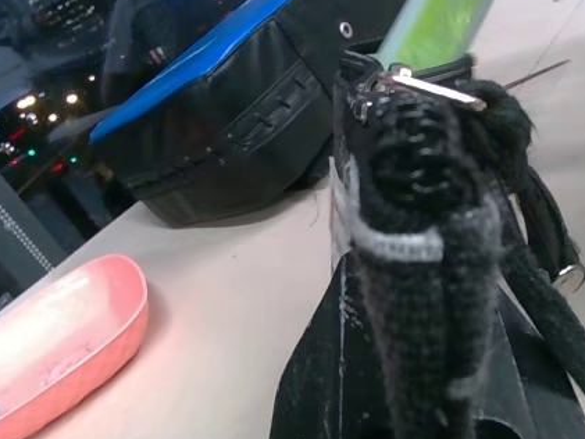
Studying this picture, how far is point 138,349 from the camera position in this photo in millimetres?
365

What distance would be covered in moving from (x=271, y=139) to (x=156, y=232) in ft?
0.646

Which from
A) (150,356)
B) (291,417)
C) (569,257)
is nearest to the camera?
(291,417)

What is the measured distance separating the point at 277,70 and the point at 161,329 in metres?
0.199

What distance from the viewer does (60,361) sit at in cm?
38.4

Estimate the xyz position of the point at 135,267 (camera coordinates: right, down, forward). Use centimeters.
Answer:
(-11.1, 3.4, 40.3)

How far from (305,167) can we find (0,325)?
24.5cm

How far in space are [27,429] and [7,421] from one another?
14 millimetres

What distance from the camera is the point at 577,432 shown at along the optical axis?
59mm

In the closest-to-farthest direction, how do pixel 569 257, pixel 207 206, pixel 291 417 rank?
pixel 291 417 → pixel 569 257 → pixel 207 206

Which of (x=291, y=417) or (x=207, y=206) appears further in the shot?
(x=207, y=206)

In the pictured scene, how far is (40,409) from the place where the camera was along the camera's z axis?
0.317 meters

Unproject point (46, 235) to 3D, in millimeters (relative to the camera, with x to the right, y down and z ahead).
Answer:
(-339, 22, 797)

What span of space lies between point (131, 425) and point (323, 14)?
0.324 metres

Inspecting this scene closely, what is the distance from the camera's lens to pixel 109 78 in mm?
1079

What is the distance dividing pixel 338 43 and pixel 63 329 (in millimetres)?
299

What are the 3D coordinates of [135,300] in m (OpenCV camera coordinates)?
(-0.105, 0.055, 0.383)

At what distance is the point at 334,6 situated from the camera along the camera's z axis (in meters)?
0.444

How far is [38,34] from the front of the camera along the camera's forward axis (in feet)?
4.447

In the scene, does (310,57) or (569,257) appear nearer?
(569,257)

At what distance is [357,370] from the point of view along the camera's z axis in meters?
0.064

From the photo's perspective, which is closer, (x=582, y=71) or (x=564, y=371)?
(x=564, y=371)

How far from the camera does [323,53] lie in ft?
1.407
